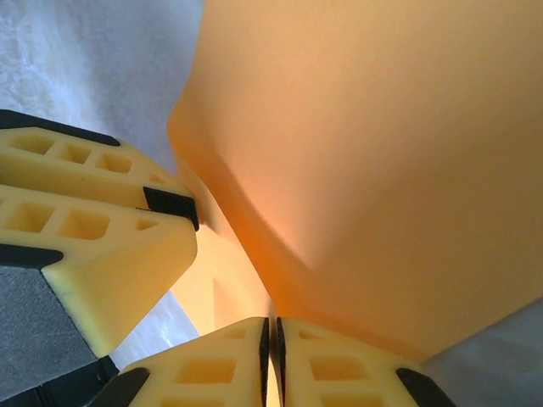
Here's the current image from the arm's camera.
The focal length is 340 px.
Query: Could you estimate how far the point at (288, 31) is from the camera?
Result: 7.3 cm.
Query: Is the point at (196, 76) or is the point at (450, 376) the farther one from the camera?
Result: The point at (196, 76).
Query: Camera distance of the point at (85, 377)?
Result: 42.2 cm.
Query: Is it the point at (135, 129) or the point at (51, 181) that's farther from the camera?
Result: The point at (135, 129).
Query: what is distance of the point at (307, 103) to the camera
Result: 7.5 cm.
